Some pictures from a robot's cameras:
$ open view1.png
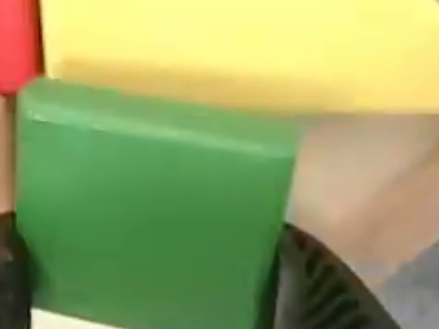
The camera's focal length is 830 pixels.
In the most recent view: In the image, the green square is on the left.
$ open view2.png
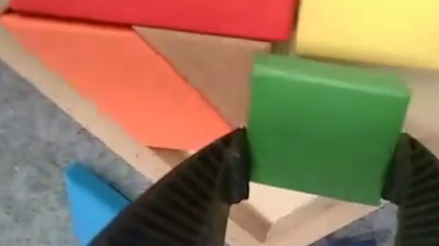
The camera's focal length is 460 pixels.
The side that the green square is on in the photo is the right.
